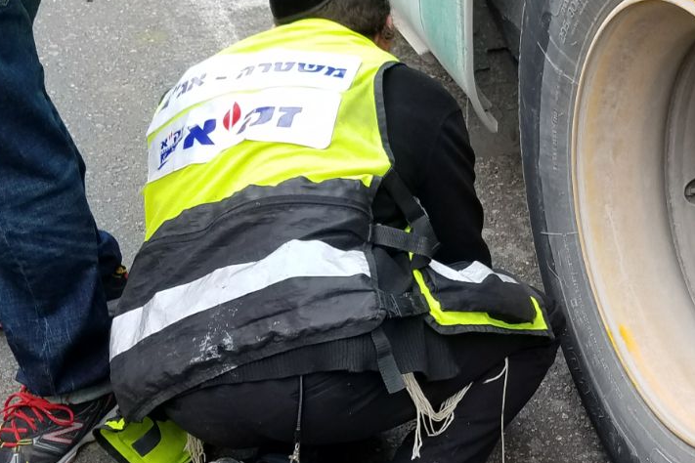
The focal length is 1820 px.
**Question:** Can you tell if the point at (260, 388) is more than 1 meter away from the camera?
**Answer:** yes

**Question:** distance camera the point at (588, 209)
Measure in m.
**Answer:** 2.478 meters

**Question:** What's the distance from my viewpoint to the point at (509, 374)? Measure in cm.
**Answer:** 250.5 centimeters

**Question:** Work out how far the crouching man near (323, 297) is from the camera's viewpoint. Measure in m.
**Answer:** 2.281 meters

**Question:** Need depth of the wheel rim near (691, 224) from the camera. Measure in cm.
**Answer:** 250.7 centimeters

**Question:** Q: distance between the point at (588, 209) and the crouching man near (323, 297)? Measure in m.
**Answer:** 0.411 meters

